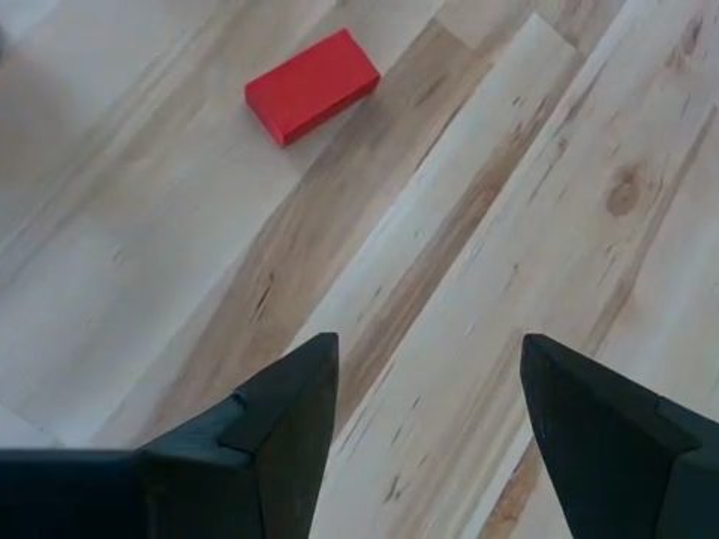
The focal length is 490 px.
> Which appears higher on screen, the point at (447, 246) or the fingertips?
the point at (447, 246)
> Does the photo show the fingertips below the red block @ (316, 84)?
yes
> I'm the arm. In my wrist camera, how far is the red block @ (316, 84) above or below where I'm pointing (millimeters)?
62 up
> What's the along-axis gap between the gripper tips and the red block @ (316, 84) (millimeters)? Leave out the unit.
156
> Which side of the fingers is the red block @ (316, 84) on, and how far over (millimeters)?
48 left
